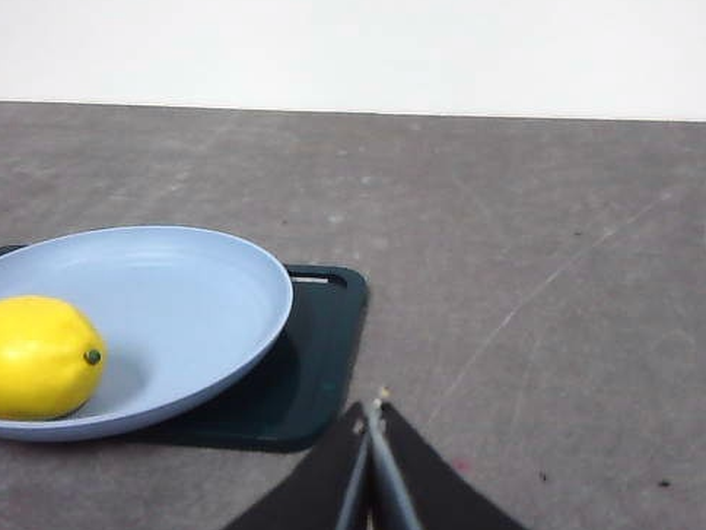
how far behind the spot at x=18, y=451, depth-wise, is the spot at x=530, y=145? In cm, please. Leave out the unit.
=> 34.8
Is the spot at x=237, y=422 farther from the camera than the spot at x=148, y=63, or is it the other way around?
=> spot at x=148, y=63
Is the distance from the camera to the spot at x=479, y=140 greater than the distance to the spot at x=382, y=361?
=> Yep
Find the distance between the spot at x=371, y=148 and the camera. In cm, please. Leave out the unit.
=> 65.9
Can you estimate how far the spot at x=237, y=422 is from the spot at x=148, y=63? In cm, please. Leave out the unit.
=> 56.4
